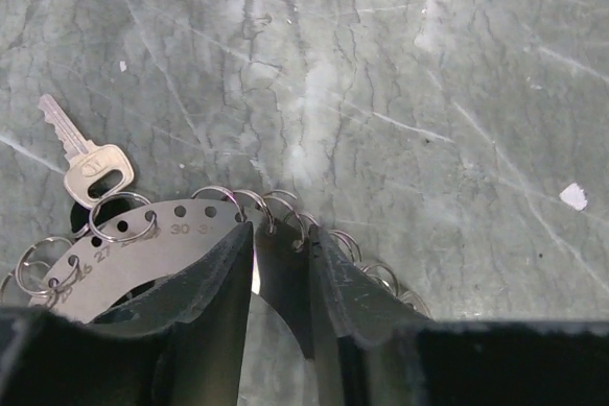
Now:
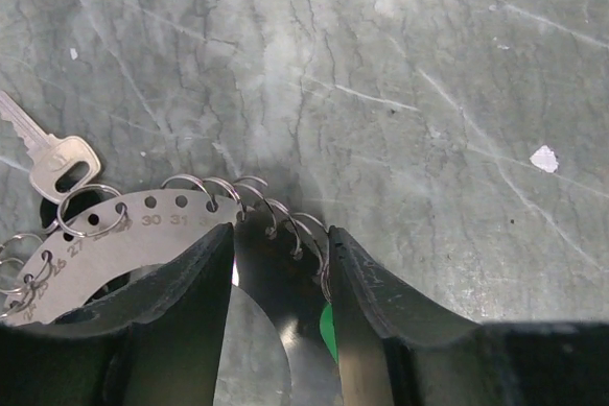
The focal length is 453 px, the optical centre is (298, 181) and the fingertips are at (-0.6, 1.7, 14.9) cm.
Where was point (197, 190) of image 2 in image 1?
[227, 202]
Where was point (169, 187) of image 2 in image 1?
[200, 197]
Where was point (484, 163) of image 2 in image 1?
[514, 196]
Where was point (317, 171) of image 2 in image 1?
[350, 194]
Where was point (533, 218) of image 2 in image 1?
[561, 254]
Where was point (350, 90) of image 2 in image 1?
[387, 118]
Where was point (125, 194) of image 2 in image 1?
[155, 203]
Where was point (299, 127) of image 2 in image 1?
[336, 150]
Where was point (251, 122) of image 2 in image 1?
[289, 142]
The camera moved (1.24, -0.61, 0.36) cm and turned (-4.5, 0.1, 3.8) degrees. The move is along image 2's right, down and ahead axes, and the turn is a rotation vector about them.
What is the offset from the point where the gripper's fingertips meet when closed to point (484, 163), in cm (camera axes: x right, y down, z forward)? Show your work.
In image 1: (514, 196)
Lens distortion: small
Without the rotation = (514, 196) rotated by (4.5, -0.1, -3.8) degrees = (513, 146)
Disparity in x = 513 - 484 = 29 px
Pixels from centre = 513 - 298 = 215 px
Depth = (focal length · move right - pixels from centre · move ahead) / disparity = (453 · 1.24 - 215 · 0.36) / 29 = (561.72 - 77.4) / 29 = 484.32 / 29 = 16.7 cm
Right of the camera = (x - centre x) · depth / focal length = (484 - 298) · 16.7 / 453 = 6.9 cm
Down from the camera = (y - centre y) · depth / focal length = (163 - 181) · 16.7 / 453 = -0.7 cm
Offset = (right, down, depth) - fingertips = (6.9, -0.7, 16.7) - (-0.6, 1.7, 14.9) = (7.5, -2.4, 1.8) cm
Would the fingertips close on that exact spot? no
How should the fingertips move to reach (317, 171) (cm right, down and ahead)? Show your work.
In image 1: (350, 194)
Lens distortion: small
Without the rotation = (350, 194) rotated by (4.5, -0.1, -3.8) degrees = (349, 155)
Disparity in x = 349 - 317 = 32 px
Pixels from centre = 349 - 298 = 51 px
Depth = (focal length · move right - pixels from centre · move ahead) / disparity = (453 · 1.24 - 51 · 0.36) / 32 = (561.72 - 18.36) / 32 = 543.36 / 32 = 17.0 cm
Right of the camera = (x - centre x) · depth / focal length = (317 - 298) · 17.0 / 453 = 0.7 cm
Down from the camera = (y - centre y) · depth / focal length = (171 - 181) · 17.0 / 453 = -0.4 cm
Offset = (right, down, depth) - fingertips = (0.7, -0.4, 17.0) - (-0.6, 1.7, 14.9) = (1.3, -2.1, 2.1) cm
Would the fingertips close on that exact spot? no
